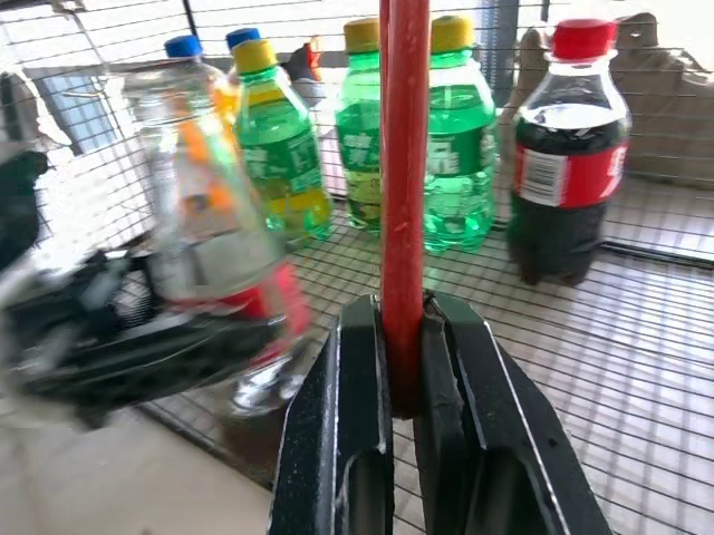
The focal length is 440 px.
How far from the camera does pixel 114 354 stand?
0.151 metres

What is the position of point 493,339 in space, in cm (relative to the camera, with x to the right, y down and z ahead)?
(2.5, 1.3, 7.6)

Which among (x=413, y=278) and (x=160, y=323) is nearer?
(x=413, y=278)

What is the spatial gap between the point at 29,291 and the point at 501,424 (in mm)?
180

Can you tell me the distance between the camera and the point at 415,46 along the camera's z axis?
0.066m

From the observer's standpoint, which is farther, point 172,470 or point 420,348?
point 172,470

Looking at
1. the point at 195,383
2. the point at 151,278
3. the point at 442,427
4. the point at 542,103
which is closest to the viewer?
the point at 442,427

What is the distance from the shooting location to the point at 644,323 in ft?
0.855

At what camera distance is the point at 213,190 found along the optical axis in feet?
0.545

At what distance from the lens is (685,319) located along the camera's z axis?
0.258 metres

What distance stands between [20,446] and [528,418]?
11.87 inches

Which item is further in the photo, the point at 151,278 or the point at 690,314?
the point at 690,314

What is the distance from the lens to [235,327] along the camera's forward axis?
15.3 cm

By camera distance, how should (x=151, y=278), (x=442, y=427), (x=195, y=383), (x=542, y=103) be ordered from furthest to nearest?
(x=542, y=103)
(x=151, y=278)
(x=195, y=383)
(x=442, y=427)

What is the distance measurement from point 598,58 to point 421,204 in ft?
0.689

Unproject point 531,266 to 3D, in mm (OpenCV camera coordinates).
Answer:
(118, 0, 288)

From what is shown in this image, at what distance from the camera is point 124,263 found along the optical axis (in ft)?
0.633

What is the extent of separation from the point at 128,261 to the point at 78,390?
6.4 centimetres

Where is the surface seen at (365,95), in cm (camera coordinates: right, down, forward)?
(1.0, -12.2, 31.2)

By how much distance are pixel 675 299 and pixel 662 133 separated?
15.8 cm

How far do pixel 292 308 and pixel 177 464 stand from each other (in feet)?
0.417

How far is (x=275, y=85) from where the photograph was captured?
320 millimetres

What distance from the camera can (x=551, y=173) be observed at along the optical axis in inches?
9.55
